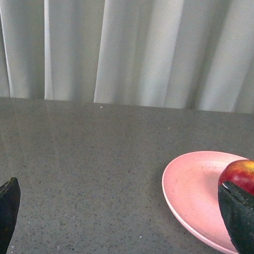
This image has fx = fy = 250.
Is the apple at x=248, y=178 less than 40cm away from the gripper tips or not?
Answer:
yes
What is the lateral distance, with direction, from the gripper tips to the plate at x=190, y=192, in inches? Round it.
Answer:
right: 6in
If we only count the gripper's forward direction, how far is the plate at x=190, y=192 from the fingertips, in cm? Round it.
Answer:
approx. 24cm
